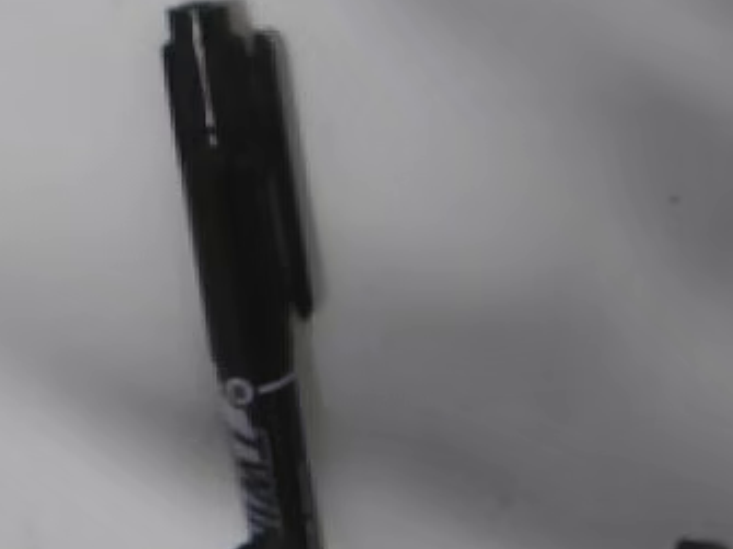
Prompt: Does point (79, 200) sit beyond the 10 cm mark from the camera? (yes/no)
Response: yes

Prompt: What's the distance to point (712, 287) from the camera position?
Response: 15.1 cm

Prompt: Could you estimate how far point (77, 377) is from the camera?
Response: 15.6 cm

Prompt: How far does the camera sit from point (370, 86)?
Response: 14.3 cm

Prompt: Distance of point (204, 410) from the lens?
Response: 15.7 cm

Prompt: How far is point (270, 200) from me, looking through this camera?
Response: 14.1 cm

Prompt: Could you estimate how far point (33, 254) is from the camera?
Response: 15.1 cm

